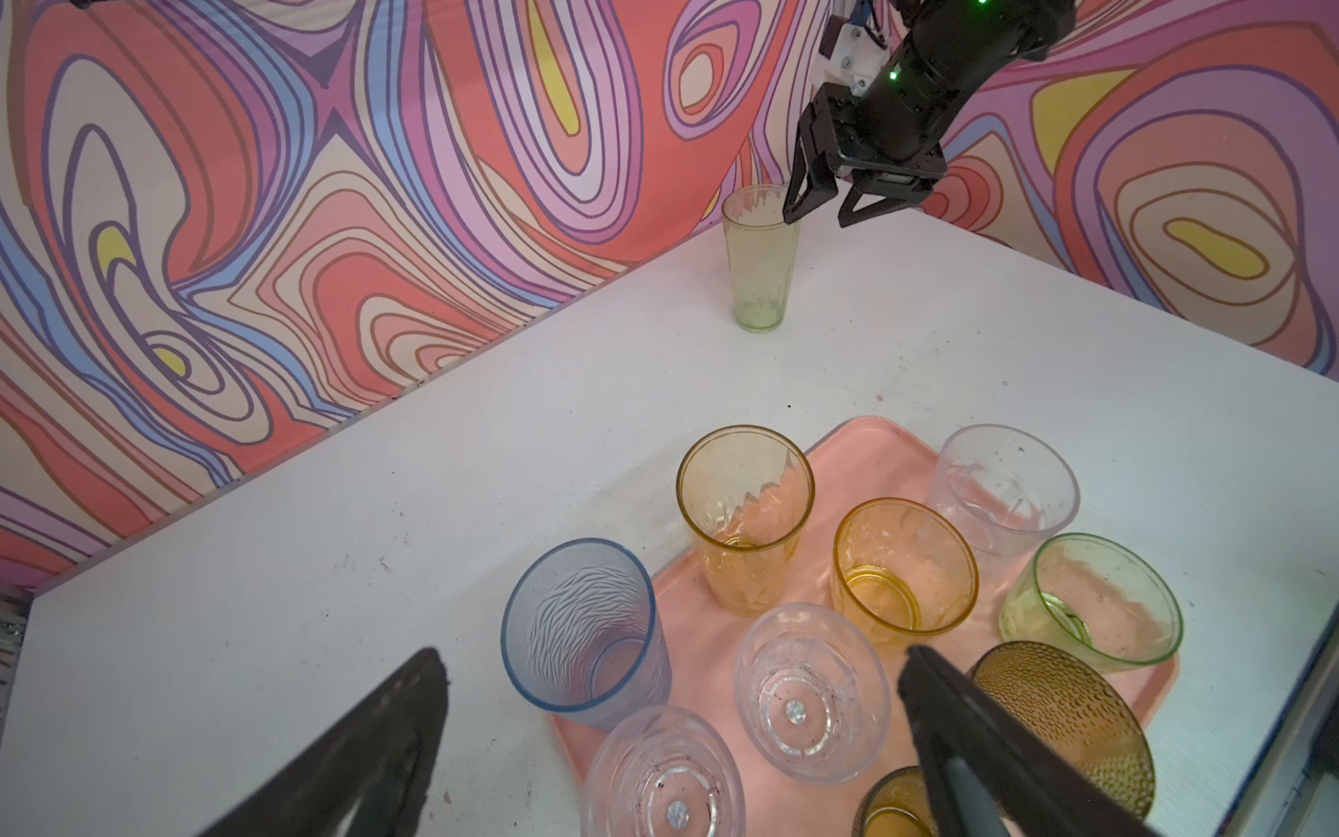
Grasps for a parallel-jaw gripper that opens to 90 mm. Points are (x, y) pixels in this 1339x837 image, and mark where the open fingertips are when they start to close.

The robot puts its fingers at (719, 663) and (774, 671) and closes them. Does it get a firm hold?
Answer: No

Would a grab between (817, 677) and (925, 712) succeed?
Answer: Yes

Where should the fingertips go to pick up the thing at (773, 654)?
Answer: [[828, 702], [918, 740]]

